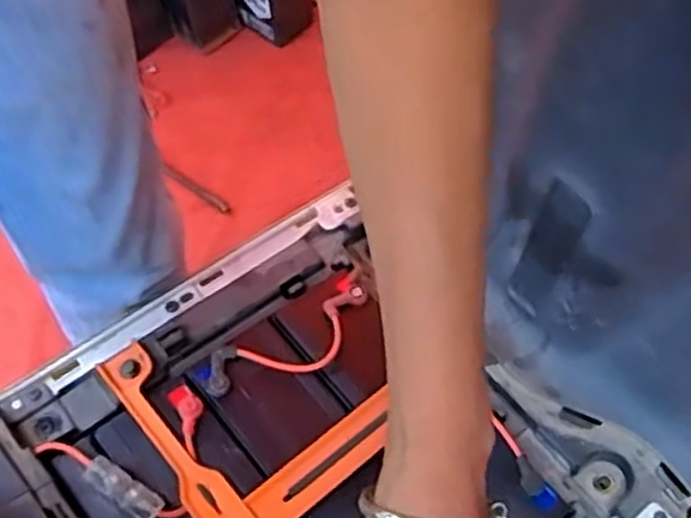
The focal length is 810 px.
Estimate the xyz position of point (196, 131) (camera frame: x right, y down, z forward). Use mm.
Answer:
(-205, -177, 1183)

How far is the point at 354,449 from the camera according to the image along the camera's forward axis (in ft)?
1.92

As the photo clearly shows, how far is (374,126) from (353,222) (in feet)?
1.36

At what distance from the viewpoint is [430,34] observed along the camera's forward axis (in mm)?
273

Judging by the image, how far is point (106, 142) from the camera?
1.804 feet

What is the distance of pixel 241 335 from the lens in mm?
638

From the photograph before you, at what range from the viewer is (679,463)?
563 millimetres

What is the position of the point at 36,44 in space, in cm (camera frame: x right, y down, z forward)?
(-17.1, -11.9, 48.7)

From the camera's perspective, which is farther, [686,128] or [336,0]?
[686,128]

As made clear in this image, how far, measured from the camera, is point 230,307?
664 millimetres

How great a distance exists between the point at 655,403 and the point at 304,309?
286mm

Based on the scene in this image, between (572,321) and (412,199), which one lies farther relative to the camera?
(572,321)

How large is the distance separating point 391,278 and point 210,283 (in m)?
0.41

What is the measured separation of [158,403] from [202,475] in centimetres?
6.8

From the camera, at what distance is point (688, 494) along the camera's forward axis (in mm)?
560

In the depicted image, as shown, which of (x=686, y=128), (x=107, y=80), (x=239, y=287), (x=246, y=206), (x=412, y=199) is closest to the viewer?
(x=412, y=199)

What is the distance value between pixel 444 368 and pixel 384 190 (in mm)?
68

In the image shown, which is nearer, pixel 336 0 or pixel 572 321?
pixel 336 0

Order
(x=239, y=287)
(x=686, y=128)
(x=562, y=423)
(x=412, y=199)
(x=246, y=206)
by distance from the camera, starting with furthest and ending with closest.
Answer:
(x=246, y=206)
(x=239, y=287)
(x=562, y=423)
(x=686, y=128)
(x=412, y=199)

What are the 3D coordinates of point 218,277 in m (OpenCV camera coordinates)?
(-0.102, 0.017, 0.682)

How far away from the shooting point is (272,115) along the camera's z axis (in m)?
1.24

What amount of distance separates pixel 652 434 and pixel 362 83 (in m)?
0.40

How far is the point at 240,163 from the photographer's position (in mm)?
1162
